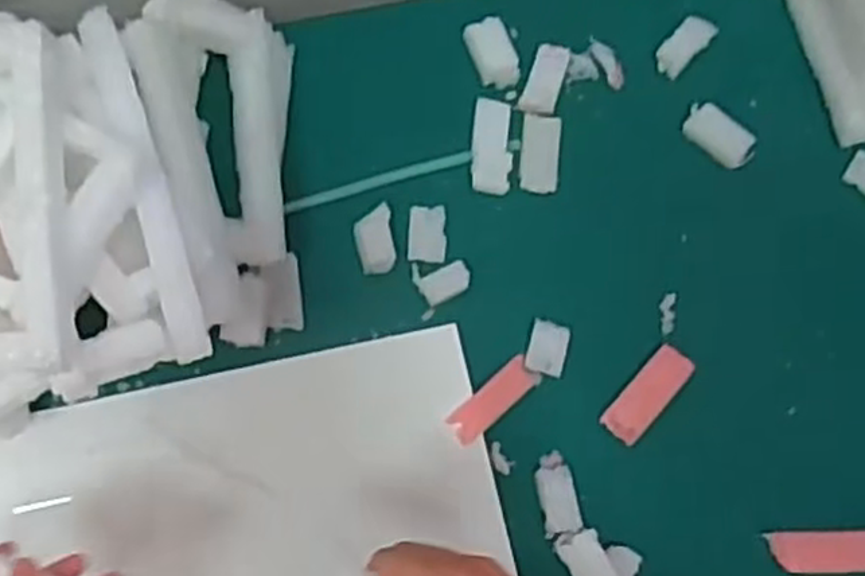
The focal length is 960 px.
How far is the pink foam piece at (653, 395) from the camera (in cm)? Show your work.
Edges: (682, 352), (613, 436)
Actual size ≈ 8.2 cm
Apparent size = sqrt((682 - 613)^2 + (436 - 352)^2) = 109 px
Distance = focal length * actual size / apparent size = 960 * 8.2 / 109 = 72.2 cm
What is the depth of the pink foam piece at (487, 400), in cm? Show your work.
Edges: (455, 438), (530, 370)
Actual size ≈ 7.6 cm
Apparent size = sqrt((530 - 455)^2 + (438 - 370)^2) = 101 px
Distance = focal length * actual size / apparent size = 960 * 7.6 / 101 = 72.2 cm
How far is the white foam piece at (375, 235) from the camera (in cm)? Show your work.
Edges: (379, 203), (388, 273)
Actual size ≈ 5.3 cm
Apparent size = sqrt((388 - 379)^2 + (273 - 203)^2) = 71 px
Distance = focal length * actual size / apparent size = 960 * 5.3 / 71 = 71.7 cm
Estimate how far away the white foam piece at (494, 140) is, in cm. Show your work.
Edges: (492, 98), (491, 195)
Actual size ≈ 7.6 cm
Apparent size = sqrt((492 - 491)^2 + (195 - 98)^2) = 97 px
Distance = focal length * actual size / apparent size = 960 * 7.6 / 97 = 75.2 cm
